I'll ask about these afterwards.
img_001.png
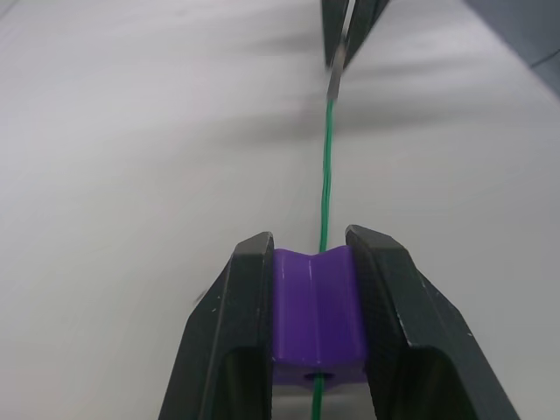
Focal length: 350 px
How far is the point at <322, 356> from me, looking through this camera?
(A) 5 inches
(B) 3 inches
(B)
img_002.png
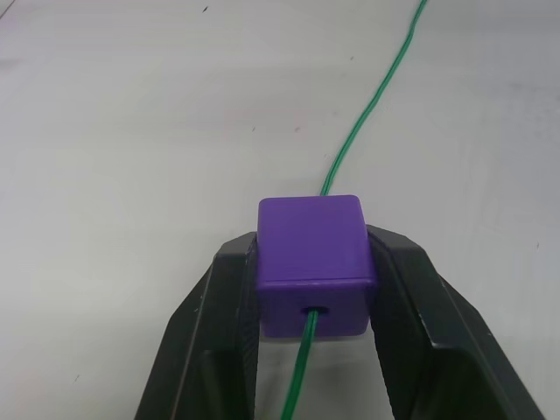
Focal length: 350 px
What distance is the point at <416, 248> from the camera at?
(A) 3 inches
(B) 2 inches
(A)
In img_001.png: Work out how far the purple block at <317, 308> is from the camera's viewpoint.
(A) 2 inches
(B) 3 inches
(B)
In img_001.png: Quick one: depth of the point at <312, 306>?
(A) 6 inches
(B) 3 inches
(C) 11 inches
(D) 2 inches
(B)
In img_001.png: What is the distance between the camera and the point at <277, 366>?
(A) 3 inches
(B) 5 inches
(A)
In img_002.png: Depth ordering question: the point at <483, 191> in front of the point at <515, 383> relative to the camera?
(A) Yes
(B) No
(B)
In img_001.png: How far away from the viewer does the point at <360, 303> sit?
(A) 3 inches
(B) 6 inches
(A)
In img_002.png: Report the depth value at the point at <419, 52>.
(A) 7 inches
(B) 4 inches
(A)
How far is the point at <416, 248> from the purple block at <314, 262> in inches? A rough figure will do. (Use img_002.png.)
1 inch.
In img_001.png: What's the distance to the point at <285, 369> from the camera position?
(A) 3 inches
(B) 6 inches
(A)
